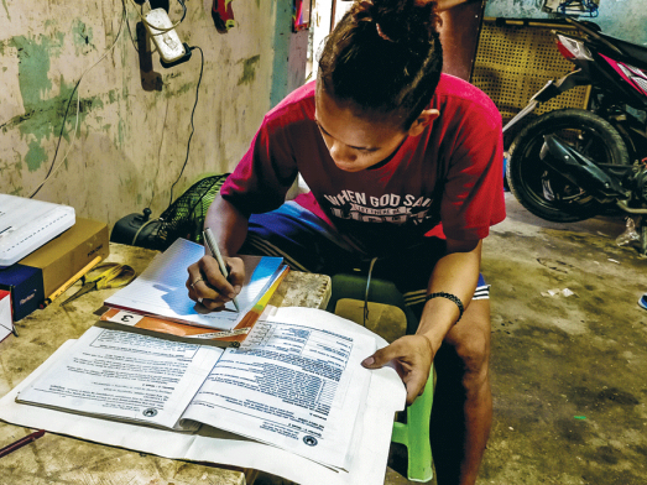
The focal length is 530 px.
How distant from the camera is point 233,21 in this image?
88.2 inches

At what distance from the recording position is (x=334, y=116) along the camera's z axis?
0.93 metres

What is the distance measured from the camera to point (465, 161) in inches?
44.2

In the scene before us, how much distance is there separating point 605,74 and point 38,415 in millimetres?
2839

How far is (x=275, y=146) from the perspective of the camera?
1.25 metres

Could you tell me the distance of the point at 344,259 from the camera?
1.39 m

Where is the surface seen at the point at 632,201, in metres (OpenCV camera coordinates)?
(1.67, -0.22, 2.92)

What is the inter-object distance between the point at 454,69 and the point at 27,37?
11.5ft

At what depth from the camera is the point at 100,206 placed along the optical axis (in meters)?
1.57

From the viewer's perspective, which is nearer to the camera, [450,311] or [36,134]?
[450,311]

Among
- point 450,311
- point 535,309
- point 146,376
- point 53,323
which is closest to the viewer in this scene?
point 146,376

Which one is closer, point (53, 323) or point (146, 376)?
point (146, 376)

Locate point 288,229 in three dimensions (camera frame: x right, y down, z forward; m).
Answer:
(-0.09, -0.03, 1.43)

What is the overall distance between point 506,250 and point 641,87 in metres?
0.98

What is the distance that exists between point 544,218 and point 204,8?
2245 millimetres

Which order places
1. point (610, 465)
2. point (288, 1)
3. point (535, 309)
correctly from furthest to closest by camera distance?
point (288, 1), point (535, 309), point (610, 465)

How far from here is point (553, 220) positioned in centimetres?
318

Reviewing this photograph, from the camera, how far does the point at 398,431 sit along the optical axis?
1.23 metres

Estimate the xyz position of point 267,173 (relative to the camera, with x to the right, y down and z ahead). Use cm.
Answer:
(-13, -16, 127)

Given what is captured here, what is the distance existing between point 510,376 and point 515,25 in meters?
3.35

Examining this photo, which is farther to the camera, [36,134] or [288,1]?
[288,1]

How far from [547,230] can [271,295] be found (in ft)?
8.63

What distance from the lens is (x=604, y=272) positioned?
2.69 metres
